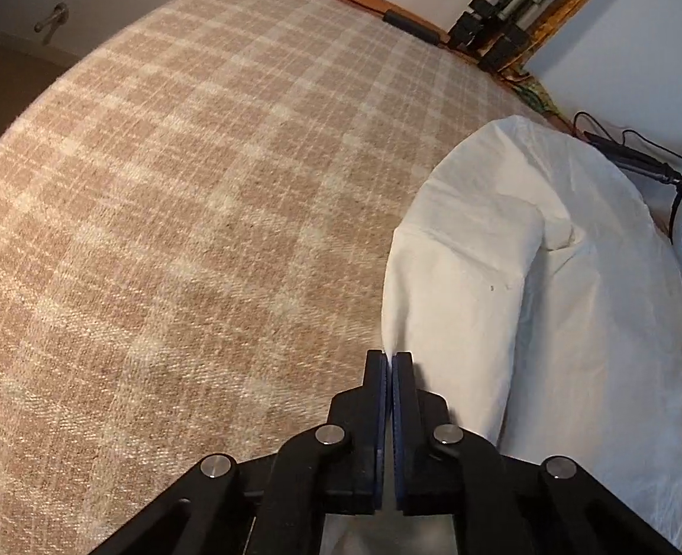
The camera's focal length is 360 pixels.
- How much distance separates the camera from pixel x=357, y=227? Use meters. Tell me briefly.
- Seen from the camera, pixel x=357, y=227 lies at a depth of 0.185 m.
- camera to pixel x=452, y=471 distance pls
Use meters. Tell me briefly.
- The z-distance from the camera to pixel x=452, y=471 is 0.068 m.
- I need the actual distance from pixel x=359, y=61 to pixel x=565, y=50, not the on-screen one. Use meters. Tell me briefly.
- The real-world distance between pixel x=359, y=61 and pixel x=565, y=50 is approximately 0.330 m.
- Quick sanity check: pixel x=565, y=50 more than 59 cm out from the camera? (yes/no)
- no
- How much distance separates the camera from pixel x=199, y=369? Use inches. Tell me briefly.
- The camera is separated from pixel x=199, y=369 by 5.1 in.
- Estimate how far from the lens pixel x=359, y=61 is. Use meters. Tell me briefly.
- Seen from the camera, pixel x=359, y=61 lies at a depth of 0.255 m.
